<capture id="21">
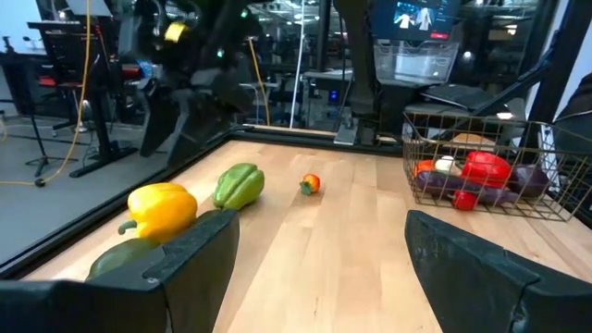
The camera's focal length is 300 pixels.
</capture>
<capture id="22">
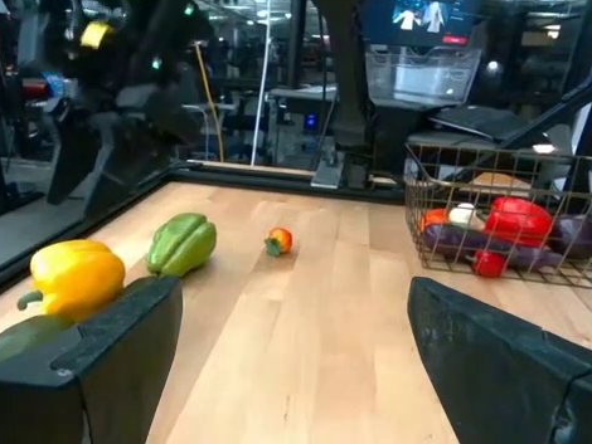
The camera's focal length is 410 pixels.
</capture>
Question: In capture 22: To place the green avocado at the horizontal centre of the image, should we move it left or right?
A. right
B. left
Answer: A. right

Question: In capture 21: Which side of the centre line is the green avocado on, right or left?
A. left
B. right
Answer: A. left

